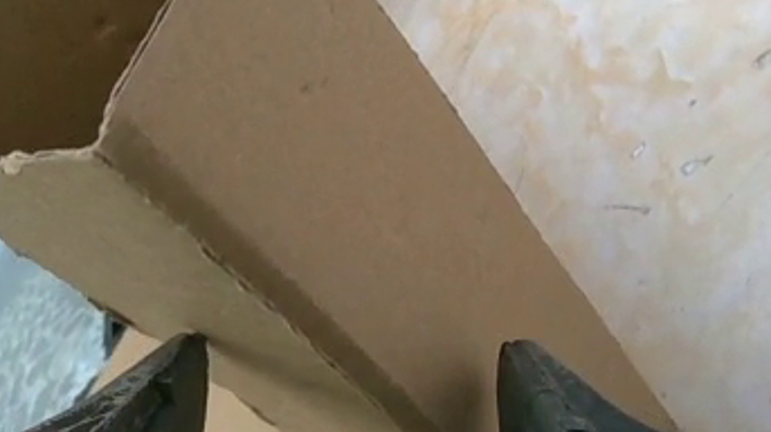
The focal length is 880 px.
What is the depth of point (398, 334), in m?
0.14
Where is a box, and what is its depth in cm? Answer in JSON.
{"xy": [187, 106], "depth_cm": 10.7}
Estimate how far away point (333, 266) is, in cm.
12.8
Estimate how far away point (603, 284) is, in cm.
27.6
